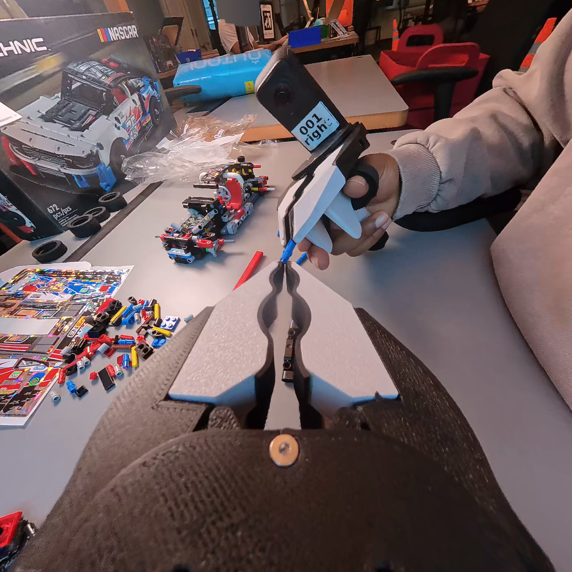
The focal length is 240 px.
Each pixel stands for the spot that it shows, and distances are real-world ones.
The spot at pixel (349, 389) is how far from the spot at pixel (198, 270)? Reply in plain English. -> Best guess: 292 mm.
Distance from camera to the spot at pixel (198, 270) minus distance to the spot at pixel (569, 146): what is it? Reply in plain English. -> Approximately 121 mm.
What is the distance between the spot at pixel (170, 412) and the spot at pixel (343, 206), measured point to point? Reply in plain English. -> That's roughly 175 mm.
between the spot at pixel (116, 385) and the spot at pixel (170, 412) which is further from camera
Reply in plain English. -> The spot at pixel (116, 385) is deeper.
How far back from the lens is the spot at pixel (349, 389)? Reply in plain English. -> 66 mm, roughly.
For this image, is the spot at pixel (233, 392) less than 100 mm away from the camera? Write 1 for yes and 0 for no. -> 1
Check whether the distance from the camera to the spot at pixel (343, 206) exceeds 130 mm. Write 1 for yes and 0 for no. -> 1
Measure how far the spot at pixel (116, 385) and the spot at pixel (233, 392) are from each other. Reply in plain English. -> Somewhere around 221 mm.
